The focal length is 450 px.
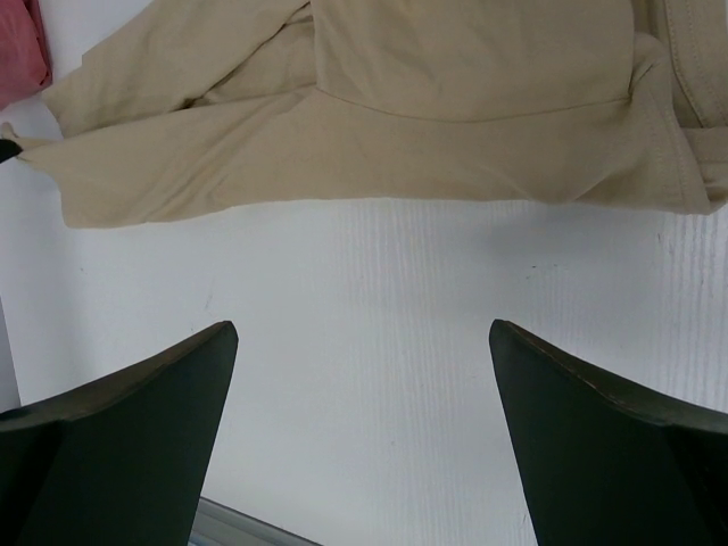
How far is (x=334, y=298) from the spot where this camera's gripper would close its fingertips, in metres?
0.244

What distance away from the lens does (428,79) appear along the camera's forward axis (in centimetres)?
29.0

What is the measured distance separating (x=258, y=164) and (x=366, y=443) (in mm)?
264

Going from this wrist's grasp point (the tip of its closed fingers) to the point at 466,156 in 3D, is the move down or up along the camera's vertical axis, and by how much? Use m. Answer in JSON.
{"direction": "up", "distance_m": 0.095}

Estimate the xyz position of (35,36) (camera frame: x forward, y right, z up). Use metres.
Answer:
(0.511, -0.389, 0.276)

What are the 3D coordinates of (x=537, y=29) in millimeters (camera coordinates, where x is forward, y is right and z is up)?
(257, 97, 142)

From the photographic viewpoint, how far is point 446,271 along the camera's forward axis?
34.3 cm

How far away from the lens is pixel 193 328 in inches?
19.13

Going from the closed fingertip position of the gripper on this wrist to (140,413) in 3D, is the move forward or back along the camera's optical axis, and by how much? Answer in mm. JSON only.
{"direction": "back", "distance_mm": 62}

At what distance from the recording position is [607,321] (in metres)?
0.301

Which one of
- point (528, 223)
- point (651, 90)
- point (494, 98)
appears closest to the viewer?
point (651, 90)

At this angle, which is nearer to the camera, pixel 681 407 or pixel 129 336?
pixel 681 407

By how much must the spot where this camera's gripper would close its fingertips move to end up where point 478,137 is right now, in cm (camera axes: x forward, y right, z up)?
(13.5, 7.1, 10.5)

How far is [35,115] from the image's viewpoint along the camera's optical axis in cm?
58.3

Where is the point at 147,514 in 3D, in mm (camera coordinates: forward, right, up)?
(90, -46, -50)

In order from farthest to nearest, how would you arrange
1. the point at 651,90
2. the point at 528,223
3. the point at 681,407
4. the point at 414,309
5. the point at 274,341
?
the point at 274,341, the point at 414,309, the point at 528,223, the point at 651,90, the point at 681,407

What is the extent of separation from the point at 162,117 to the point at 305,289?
225mm

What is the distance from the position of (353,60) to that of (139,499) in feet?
0.977

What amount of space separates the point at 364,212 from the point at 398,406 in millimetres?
167

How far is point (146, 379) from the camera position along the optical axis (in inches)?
3.66

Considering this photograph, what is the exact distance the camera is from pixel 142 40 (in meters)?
0.433

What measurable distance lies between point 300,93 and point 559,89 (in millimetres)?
189

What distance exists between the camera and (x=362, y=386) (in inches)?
15.46

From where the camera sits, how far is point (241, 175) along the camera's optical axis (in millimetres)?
395

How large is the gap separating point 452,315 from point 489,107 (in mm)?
153

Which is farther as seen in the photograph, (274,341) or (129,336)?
(129,336)

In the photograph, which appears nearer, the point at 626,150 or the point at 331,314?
the point at 626,150
